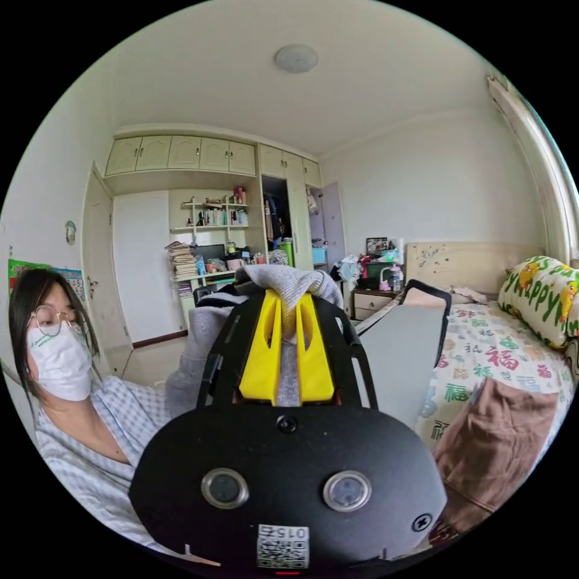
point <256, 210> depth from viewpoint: 235 cm
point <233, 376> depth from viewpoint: 6 cm
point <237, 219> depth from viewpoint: 250 cm
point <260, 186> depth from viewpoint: 216 cm
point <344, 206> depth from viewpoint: 263 cm
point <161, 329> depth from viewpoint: 219 cm
